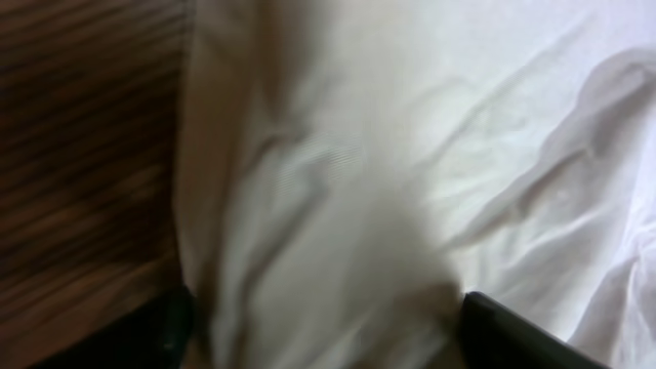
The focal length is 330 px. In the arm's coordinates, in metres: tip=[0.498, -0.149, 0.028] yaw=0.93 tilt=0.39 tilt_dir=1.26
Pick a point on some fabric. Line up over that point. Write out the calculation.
Fabric: pixel (417, 133)
Going straight down, the gripper lands at: (293, 246)
Error right in the image ≈ 0.052 m
Error up in the image ≈ 0.040 m
Image right, in the arm's axes = (cos(yaw), sin(yaw)) = (cos(0.93), sin(0.93)) = (0.598, 0.802)
Image up, in the arm's axes = (-sin(yaw), cos(yaw)) = (-0.802, 0.598)
Move = error right · image right + error up · image up = 0.052 · (0.598, 0.802) + 0.040 · (-0.802, 0.598) = (-0.001, 0.066) m
New position = tip + move = (0.498, -0.149) + (-0.001, 0.066) = (0.497, -0.083) m
Distance to move = √((-0.001)² + 0.066²) = 0.066 m
Already lined up (within 0.02 m)? 0.066 ≥ 0.02, so no
